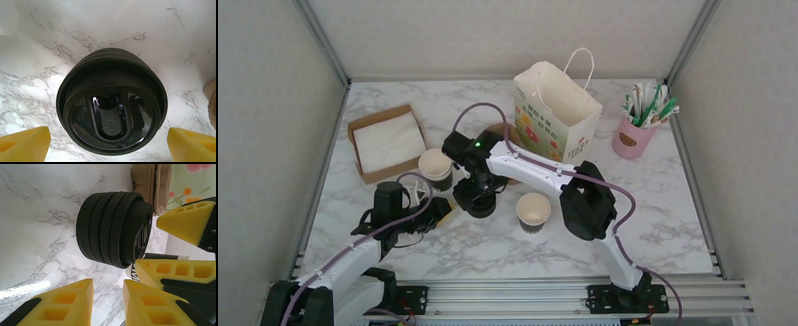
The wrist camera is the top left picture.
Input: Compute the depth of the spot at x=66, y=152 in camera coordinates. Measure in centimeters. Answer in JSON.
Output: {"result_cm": 18.6}
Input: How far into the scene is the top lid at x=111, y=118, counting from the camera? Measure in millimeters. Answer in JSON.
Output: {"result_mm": 91}
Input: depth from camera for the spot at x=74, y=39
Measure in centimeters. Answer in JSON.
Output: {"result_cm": 13.6}
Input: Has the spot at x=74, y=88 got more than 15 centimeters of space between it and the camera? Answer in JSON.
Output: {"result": false}
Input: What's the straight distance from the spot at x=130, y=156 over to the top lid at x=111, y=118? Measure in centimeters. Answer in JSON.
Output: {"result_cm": 12.4}
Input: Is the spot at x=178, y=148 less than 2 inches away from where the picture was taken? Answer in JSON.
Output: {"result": false}
